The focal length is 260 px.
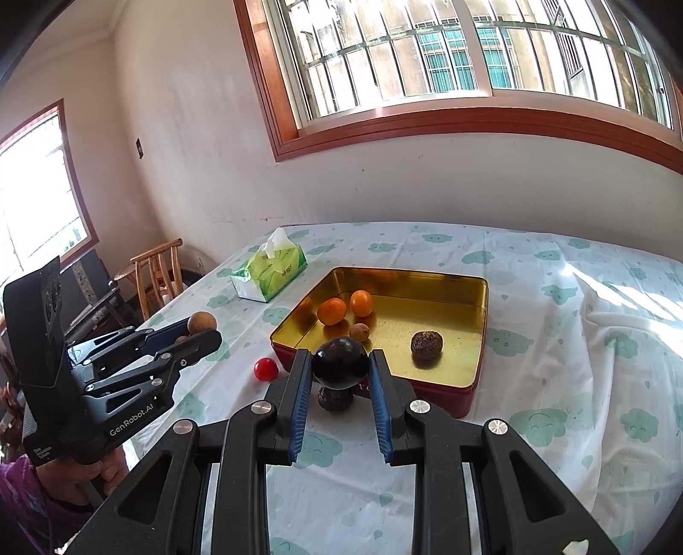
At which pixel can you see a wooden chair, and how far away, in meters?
(158, 273), 1.174 meters

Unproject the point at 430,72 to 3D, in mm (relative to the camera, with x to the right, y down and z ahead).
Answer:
(300, -727, 612)

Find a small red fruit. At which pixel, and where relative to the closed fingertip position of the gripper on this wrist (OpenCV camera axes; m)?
(266, 369), offset (-0.092, 0.061, 0.174)

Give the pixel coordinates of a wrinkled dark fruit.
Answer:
[427, 343]

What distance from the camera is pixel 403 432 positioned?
0.232ft

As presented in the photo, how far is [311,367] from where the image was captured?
0.116 metres

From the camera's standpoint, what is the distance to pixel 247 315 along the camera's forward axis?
453 millimetres

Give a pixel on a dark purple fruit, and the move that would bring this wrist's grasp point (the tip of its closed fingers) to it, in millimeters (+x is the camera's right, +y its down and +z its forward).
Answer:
[340,363], offset (-1, -5, -19)

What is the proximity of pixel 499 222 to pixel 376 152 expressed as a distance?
1.333 feet

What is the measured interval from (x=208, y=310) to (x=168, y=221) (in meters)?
2.106

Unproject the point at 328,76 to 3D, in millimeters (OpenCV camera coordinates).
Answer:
(-46, -863, 803)

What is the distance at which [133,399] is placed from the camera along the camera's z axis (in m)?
0.099

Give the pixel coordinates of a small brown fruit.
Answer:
(360,332)

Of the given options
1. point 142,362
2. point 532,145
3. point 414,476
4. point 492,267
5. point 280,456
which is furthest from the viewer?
point 532,145

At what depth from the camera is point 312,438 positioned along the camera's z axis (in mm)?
234

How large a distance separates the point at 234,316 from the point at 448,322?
368mm

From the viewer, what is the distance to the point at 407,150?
643 millimetres

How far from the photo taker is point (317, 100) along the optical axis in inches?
34.39

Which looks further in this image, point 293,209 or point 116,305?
point 116,305

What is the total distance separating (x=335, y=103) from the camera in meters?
0.874

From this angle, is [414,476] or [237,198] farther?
[237,198]

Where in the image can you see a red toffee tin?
(480, 299)

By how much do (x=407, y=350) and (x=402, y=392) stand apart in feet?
0.753
